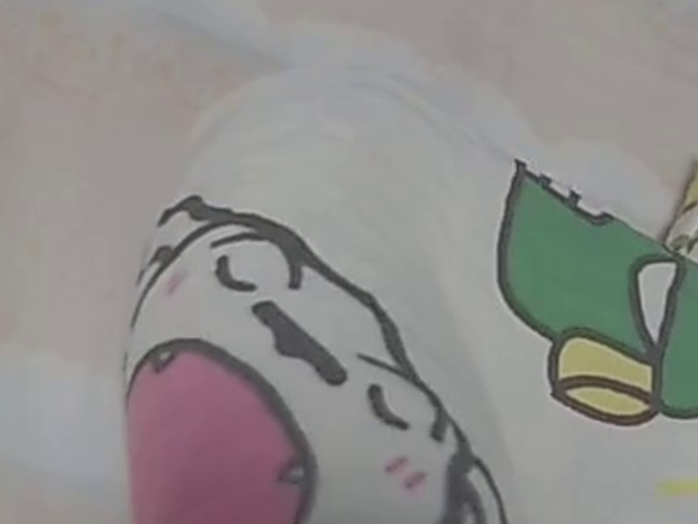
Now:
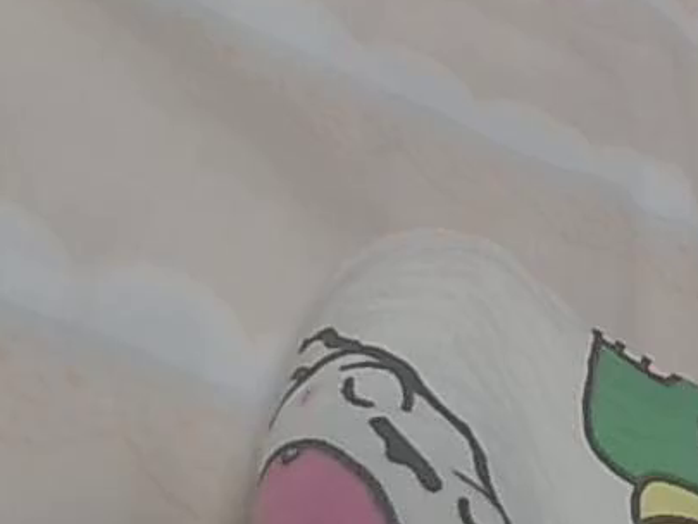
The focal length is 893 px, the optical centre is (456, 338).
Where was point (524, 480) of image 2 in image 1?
moved
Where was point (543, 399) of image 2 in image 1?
moved
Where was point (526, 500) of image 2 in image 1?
moved
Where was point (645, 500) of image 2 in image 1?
moved
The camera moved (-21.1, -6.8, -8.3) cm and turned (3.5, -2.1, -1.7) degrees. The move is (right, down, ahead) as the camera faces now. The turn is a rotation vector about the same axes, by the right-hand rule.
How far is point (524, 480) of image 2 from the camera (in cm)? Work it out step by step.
Match in image 1: it moved, so can't triangulate
Estimated depth: about 10.9 cm
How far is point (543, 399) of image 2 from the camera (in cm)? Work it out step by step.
Match in image 1: it moved, so can't triangulate
Estimated depth: about 11.6 cm
